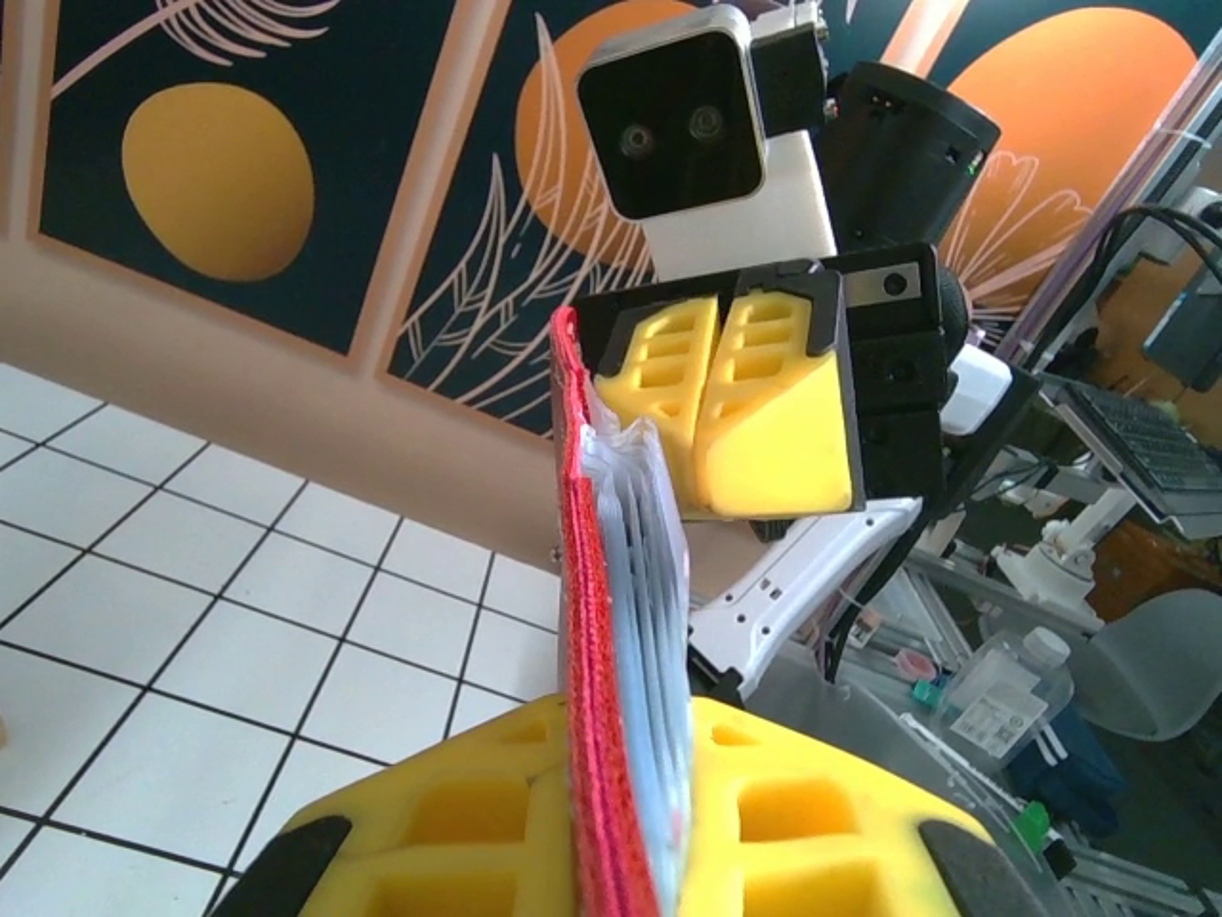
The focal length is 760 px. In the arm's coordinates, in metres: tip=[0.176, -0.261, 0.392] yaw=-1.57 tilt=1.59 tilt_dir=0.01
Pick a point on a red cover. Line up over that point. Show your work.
Red cover: at (613, 868)
Going straight down, the gripper lands at: (618, 737)
Offset right in the image: about -0.008 m
Offset up in the image: about -0.031 m
Image right, in the arm's axes = (cos(yaw), sin(yaw)) = (cos(-1.57), sin(-1.57)) = (0.001, -1.000)
Image up, in the arm's axes = (-sin(yaw), cos(yaw)) = (1.000, 0.001)
Move = offset right * image right + offset up * image up = -0.008 * (0.001, -1.000) + (-0.031) * (1.000, 0.001) = (-0.031, 0.008) m
Goal = tip + move = (0.176, -0.261) + (-0.031, 0.008) = (0.145, -0.253) m
Distance to move = sqrt((-0.031)^2 + 0.008^2) = 0.032 m
Lined up before the move (within 0.02 m)? 0.032 >= 0.02, so no
